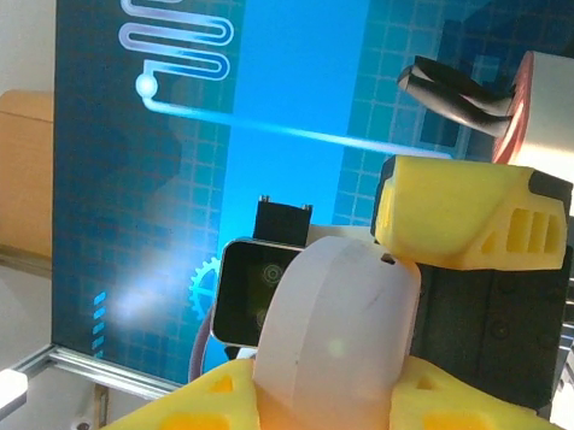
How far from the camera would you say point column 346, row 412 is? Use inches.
3.0 inches or so.

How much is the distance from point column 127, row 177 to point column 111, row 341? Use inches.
13.2 inches or so.

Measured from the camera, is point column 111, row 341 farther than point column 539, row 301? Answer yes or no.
Yes

